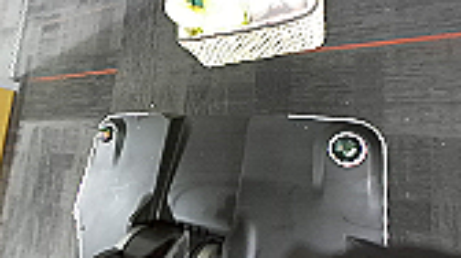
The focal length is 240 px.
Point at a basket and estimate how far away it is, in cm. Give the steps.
Pixel: (294, 34)
Opposite edges: (193, 53), (321, 23)
Apparent size = sqrt((321 - 193)^2 + (53 - 23)^2) = 131 px
True size: about 37.1 cm
Depth = focal length * true size / apparent size = 240 * 37.1 / 131 = 68.0 cm
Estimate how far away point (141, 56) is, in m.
0.98
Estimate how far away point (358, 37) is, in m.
0.66
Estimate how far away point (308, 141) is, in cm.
40.5
